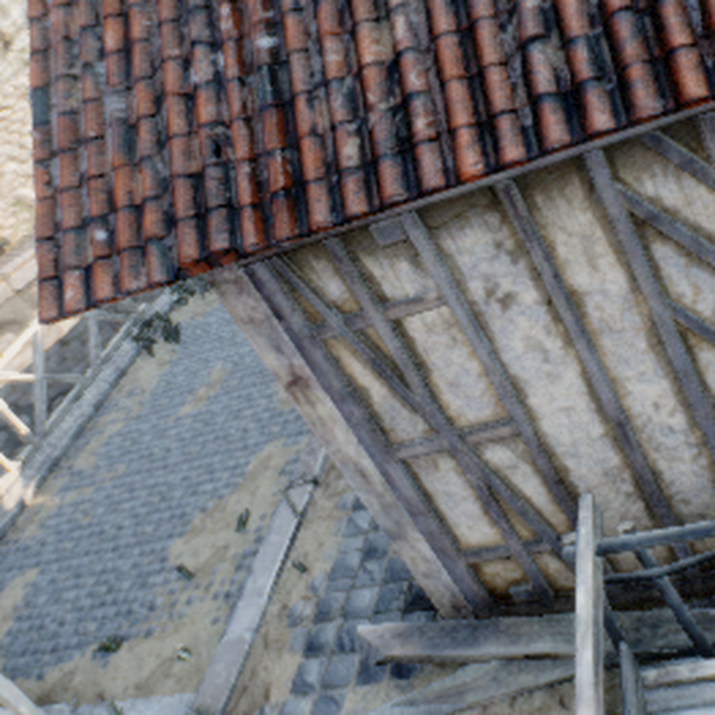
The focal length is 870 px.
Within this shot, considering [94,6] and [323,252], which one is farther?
[94,6]

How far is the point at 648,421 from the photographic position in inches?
170

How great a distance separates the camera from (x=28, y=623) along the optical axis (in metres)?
8.40

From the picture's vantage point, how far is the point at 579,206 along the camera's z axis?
144 inches

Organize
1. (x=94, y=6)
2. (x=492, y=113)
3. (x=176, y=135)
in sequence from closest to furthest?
(x=492, y=113) < (x=176, y=135) < (x=94, y=6)

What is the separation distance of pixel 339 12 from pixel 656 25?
5.00ft

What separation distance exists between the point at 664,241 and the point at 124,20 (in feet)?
10.1

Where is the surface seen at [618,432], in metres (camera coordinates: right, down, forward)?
(1.33, 0.36, 4.38)

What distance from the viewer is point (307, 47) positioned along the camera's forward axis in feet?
13.2

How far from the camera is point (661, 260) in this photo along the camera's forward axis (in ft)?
12.2

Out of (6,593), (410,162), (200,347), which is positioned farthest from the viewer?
(200,347)

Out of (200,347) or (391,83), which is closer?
(391,83)

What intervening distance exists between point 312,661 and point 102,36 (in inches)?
164

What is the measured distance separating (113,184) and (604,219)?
2.53m

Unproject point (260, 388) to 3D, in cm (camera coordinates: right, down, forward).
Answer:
(-97, 27, 961)

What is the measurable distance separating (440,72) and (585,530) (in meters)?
2.33

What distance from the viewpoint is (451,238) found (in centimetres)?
394

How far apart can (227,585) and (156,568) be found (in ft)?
3.16

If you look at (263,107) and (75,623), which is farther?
(75,623)

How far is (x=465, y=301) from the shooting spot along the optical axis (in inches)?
163

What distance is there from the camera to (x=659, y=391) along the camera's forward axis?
418 centimetres

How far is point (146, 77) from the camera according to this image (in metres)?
4.51

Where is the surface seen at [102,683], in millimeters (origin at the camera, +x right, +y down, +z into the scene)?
(-1846, 2368, 7241)
